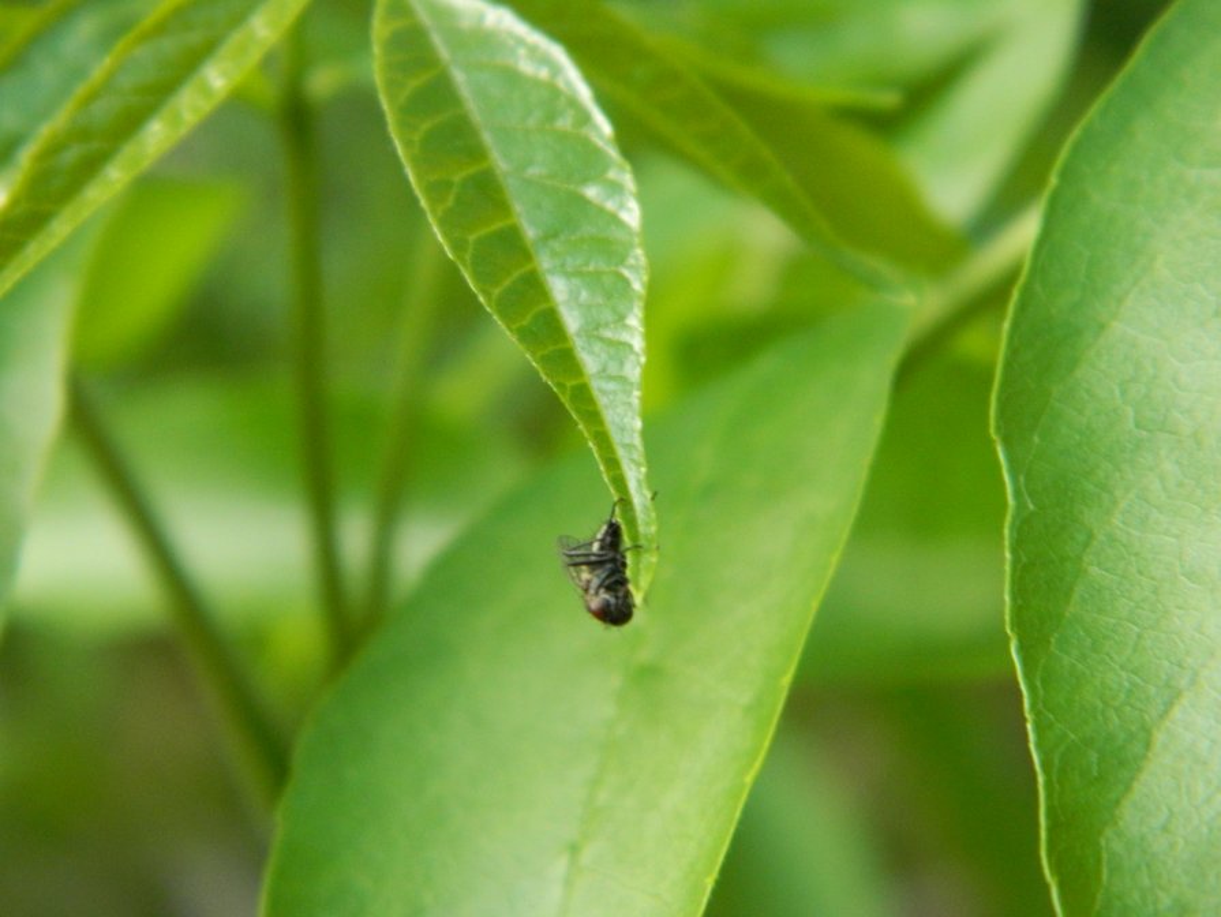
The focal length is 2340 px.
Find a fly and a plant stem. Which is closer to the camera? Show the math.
Fly: at (602, 572), depth ≈ 14.7 cm
Plant stem: at (311, 343), depth ≈ 17.2 cm
Compare the depths: 14.7 < 17.2
Closer: fly
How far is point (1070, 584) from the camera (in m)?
0.12
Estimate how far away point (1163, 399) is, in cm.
12.5
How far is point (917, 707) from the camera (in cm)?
24.2
